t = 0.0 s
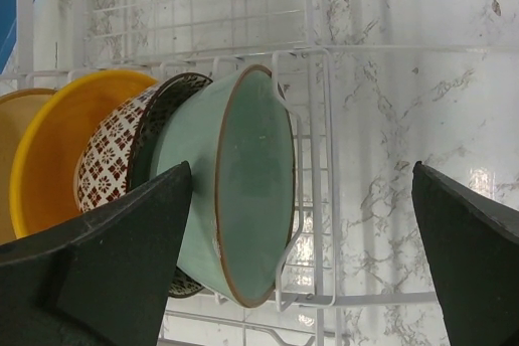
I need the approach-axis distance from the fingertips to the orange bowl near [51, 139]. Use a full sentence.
Projected onto the approach axis, the distance from the fingertips to the orange bowl near [51, 139] comes to 3.5 cm.

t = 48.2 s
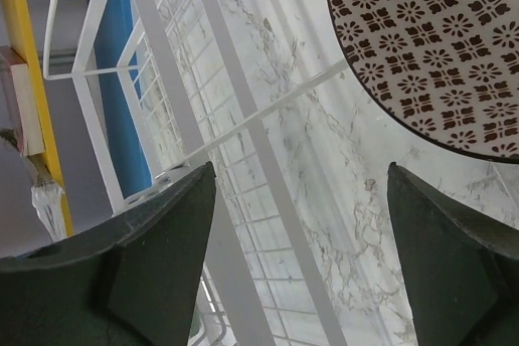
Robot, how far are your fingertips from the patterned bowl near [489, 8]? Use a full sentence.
Right now, the patterned bowl near [489, 8] is 8.8 cm from the gripper tips.

